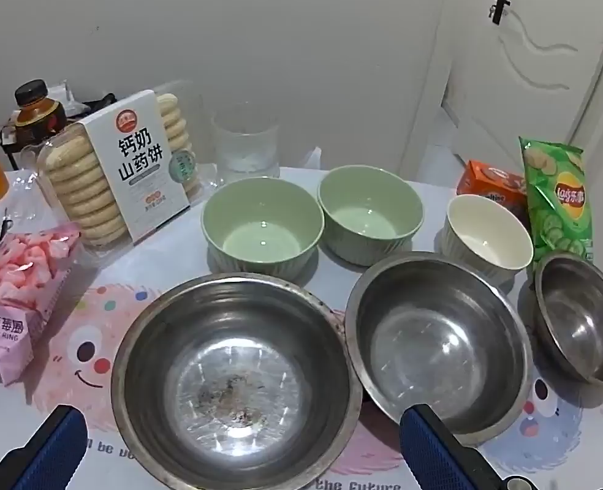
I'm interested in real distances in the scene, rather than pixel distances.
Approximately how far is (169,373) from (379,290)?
0.657 ft

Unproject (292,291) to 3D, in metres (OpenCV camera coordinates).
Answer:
(-0.007, 0.039, 0.310)

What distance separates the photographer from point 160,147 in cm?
37.9

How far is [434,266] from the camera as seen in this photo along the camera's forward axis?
358 millimetres

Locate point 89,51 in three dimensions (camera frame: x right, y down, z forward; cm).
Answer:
(-56.3, -57.8, 84.8)

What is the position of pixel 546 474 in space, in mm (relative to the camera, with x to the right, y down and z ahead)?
(255, 208, 263)

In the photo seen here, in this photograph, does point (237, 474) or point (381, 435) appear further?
point (381, 435)

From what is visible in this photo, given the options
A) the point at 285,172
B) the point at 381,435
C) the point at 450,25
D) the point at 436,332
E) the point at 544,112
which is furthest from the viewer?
the point at 544,112

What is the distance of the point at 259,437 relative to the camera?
0.892ft

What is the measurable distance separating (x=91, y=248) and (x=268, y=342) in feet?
0.730

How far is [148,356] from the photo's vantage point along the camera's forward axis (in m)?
0.273

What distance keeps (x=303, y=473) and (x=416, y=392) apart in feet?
0.474

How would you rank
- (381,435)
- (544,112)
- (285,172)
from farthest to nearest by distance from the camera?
(544,112), (285,172), (381,435)

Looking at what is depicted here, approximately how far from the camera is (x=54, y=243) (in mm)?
292

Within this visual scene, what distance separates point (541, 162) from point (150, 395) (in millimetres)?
510

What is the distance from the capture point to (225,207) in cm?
38.8

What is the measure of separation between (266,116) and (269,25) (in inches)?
24.96

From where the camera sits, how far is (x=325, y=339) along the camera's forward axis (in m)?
0.295

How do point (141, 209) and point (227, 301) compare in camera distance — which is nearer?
point (227, 301)

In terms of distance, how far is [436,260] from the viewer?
1.171 ft

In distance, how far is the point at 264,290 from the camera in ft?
1.030

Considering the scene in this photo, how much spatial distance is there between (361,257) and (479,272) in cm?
12.4

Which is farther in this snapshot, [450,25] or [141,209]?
[450,25]
